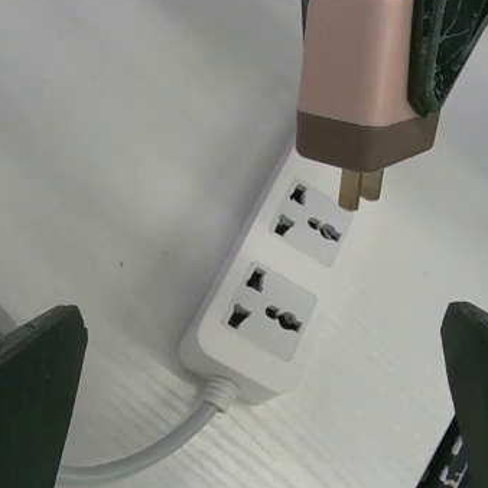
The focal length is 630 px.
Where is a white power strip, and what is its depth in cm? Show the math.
Position in the image: (250, 337)
Edge pixels: (231, 253), (320, 301)
Size in the image = √((320 - 231)² + (301 - 253)²) = 101 px
Actual size ≈ 4.5 cm
Depth = focal length × actual size / size in the image = 630 × 4.5 / 101 = 28.1 cm
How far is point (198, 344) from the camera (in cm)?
25.1
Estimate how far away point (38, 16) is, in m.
0.317
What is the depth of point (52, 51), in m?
0.312
